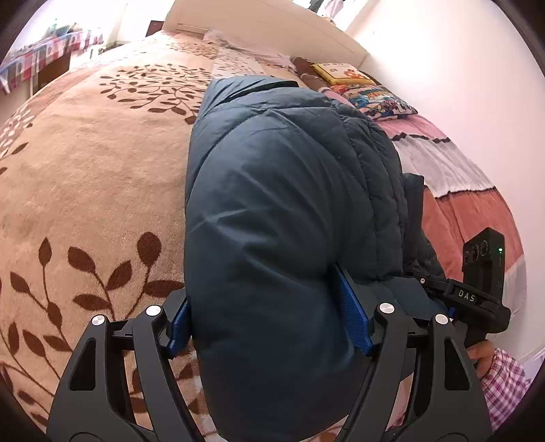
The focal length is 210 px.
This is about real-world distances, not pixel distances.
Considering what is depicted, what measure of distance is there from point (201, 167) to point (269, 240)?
7.2 centimetres

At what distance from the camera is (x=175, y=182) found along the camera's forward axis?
210 millimetres

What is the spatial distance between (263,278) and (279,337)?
0.086ft

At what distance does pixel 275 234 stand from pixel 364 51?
2357mm

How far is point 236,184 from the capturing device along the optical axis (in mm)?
104

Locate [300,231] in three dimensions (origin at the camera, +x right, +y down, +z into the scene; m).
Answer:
(0.014, 0.006, 0.095)

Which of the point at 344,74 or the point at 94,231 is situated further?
the point at 344,74

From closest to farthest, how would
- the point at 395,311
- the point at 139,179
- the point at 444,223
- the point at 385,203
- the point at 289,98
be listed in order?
the point at 395,311 < the point at 385,203 < the point at 289,98 < the point at 139,179 < the point at 444,223

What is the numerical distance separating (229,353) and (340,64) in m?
1.77

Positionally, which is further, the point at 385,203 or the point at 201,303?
the point at 385,203

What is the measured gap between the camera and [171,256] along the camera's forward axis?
0.532ft

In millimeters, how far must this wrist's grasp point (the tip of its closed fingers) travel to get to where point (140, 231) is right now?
121

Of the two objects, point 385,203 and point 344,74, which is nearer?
point 385,203

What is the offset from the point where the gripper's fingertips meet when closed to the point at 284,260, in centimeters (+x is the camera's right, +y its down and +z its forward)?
(0.7, -1.6, -4.1)

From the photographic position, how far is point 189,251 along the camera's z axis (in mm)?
102

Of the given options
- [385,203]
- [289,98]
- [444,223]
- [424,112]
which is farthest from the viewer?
[424,112]

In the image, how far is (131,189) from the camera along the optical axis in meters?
0.18

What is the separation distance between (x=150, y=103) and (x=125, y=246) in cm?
27.5

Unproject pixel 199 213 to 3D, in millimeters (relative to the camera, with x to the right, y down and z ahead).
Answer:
(-38, -3, 107)

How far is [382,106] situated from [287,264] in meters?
1.08

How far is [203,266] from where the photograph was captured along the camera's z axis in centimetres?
9.2

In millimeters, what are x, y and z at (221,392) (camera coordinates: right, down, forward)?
(-22, 82, 69)

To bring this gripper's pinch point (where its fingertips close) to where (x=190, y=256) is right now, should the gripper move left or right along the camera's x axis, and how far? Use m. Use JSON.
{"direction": "left", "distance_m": 0.040}

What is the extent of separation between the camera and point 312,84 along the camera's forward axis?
3.396 ft

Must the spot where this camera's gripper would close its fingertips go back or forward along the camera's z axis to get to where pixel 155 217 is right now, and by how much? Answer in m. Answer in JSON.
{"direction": "forward", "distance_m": 0.044}

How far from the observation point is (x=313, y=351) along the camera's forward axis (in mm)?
75

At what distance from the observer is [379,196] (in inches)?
4.99
